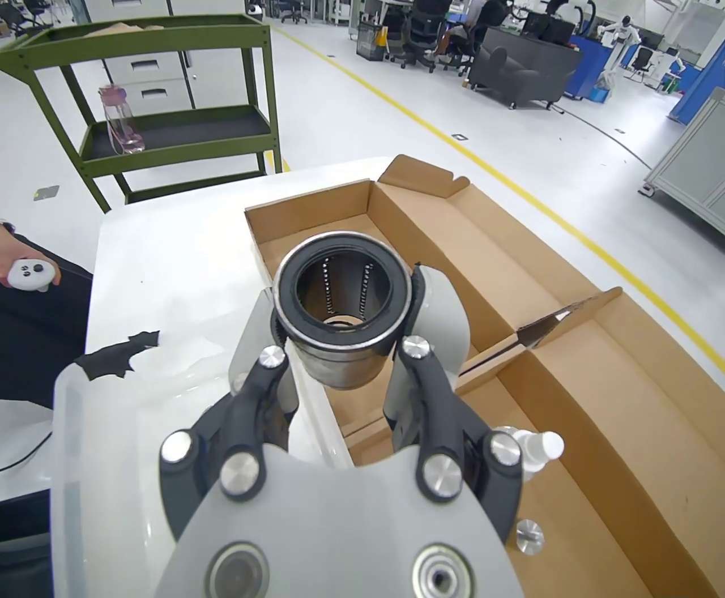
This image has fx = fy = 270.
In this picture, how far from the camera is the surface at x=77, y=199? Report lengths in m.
1.372 m
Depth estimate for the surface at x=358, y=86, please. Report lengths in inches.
104.2 in
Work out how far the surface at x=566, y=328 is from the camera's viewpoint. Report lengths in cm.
29.9 cm
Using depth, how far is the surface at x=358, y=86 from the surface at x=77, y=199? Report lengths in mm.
2519 mm
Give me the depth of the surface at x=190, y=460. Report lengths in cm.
6.4 cm
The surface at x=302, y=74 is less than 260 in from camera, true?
yes
